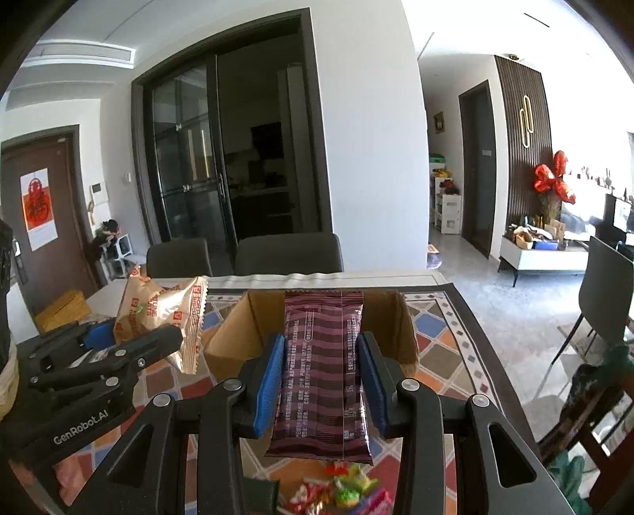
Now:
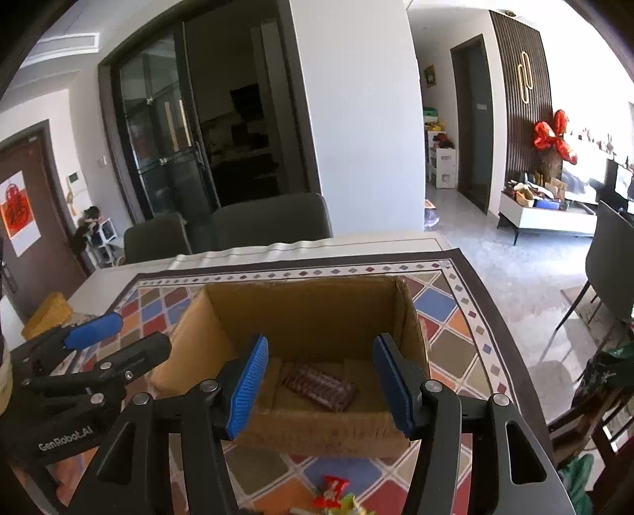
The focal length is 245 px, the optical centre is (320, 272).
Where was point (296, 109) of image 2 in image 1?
[314, 154]
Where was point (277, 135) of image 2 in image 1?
[295, 176]
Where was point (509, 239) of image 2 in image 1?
[509, 282]
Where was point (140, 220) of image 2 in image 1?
[157, 242]
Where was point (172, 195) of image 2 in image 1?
[191, 222]
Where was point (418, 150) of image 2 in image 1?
[423, 197]
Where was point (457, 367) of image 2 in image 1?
[445, 372]
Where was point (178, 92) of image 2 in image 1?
[205, 123]
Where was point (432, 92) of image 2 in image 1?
[440, 139]
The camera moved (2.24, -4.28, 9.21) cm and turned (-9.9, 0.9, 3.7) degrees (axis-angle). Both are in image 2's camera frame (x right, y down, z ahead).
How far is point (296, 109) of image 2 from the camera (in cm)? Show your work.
Same point in image 1: (314, 154)
Lens distortion: too large to triangulate
Depth ~ 107.7 cm
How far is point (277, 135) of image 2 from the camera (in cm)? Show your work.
Same point in image 1: (295, 176)
Lens distortion: too large to triangulate
Depth ~ 138.0 cm
